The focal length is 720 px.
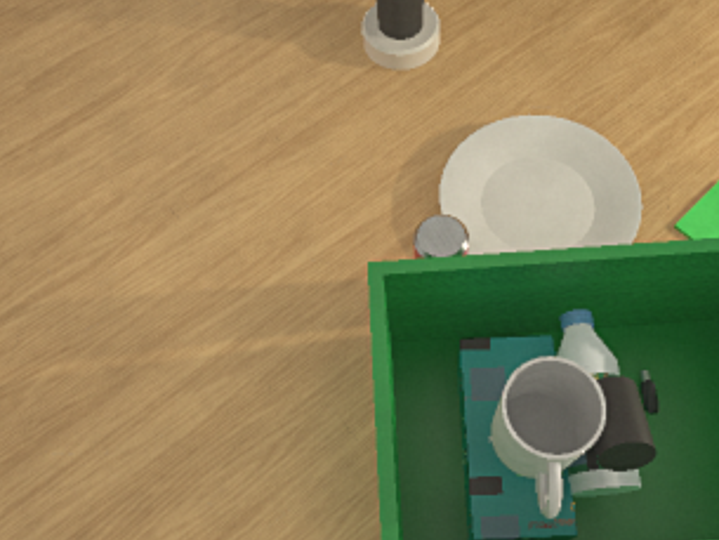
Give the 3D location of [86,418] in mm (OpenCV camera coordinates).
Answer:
(-280, 155, 763)

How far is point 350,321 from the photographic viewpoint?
0.79 m

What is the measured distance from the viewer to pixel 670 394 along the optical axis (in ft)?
2.35

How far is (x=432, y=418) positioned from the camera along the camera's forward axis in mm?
728

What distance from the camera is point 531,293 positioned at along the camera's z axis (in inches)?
26.28

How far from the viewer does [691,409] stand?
0.71 m

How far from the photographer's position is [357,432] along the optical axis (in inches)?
28.79

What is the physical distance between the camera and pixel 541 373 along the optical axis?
1.850 feet

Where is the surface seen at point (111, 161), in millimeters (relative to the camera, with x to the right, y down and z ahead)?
(-300, -132, 910)

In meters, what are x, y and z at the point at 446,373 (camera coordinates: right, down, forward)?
(0.094, 0.110, 0.748)

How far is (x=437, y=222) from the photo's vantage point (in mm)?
680

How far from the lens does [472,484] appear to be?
633 mm
